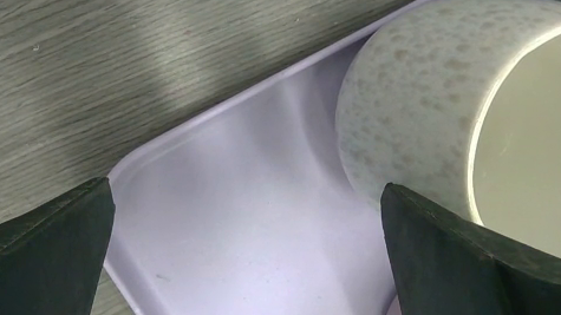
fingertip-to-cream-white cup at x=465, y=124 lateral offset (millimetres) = right: 60
